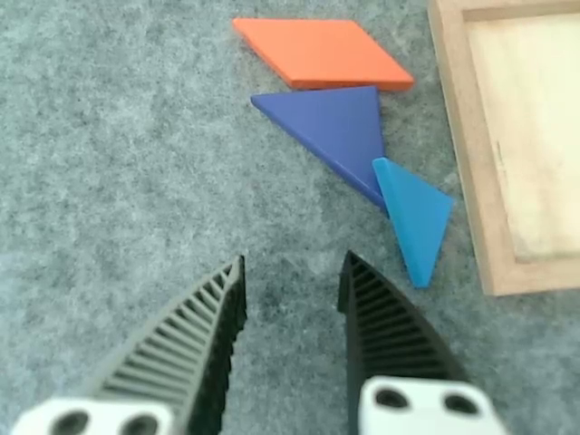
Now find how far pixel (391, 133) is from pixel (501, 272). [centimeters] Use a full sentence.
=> The direct distance between pixel (501, 272) and pixel (391, 133) works out to 6.3 centimeters.
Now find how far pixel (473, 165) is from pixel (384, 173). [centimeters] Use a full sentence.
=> The direct distance between pixel (384, 173) and pixel (473, 165) works out to 3.5 centimeters.
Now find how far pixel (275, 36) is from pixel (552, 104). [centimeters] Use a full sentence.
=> The direct distance between pixel (552, 104) and pixel (275, 36) works out to 11.0 centimeters.
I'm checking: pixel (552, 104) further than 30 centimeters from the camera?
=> Nope
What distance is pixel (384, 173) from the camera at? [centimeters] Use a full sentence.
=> The depth of pixel (384, 173) is 14.0 centimeters.
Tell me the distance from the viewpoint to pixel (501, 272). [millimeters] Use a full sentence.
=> The camera sees pixel (501, 272) at a depth of 139 millimeters.
